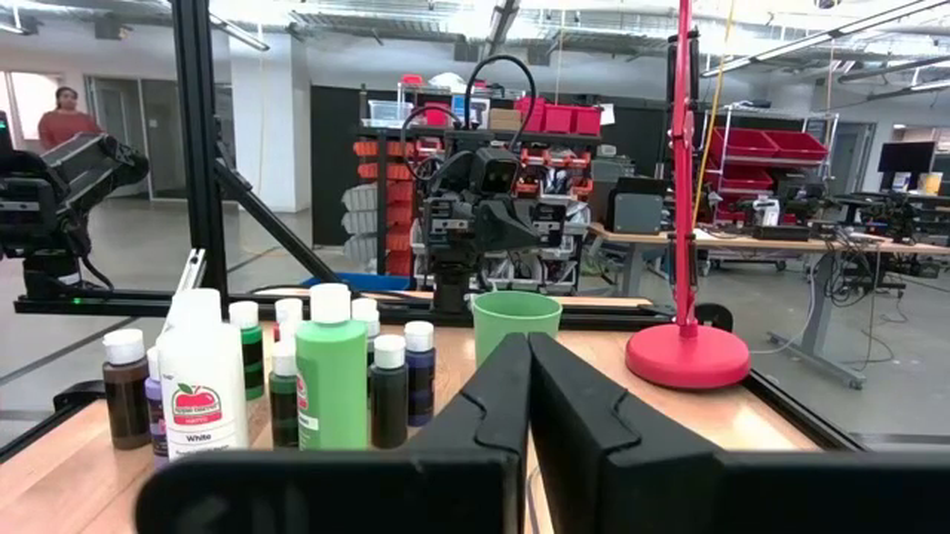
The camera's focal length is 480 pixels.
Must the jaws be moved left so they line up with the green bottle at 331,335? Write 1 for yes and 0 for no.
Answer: 1
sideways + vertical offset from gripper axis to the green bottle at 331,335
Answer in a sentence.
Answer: In gripper coordinates, pointing the fingers straight at the green bottle at 331,335 calls for a shift of 10.9 centimeters left and 10.0 centimeters down.
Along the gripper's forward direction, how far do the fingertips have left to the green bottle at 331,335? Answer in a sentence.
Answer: Along the tool axis, the green bottle at 331,335 sits beyond the tool tip by 19.3 centimeters.
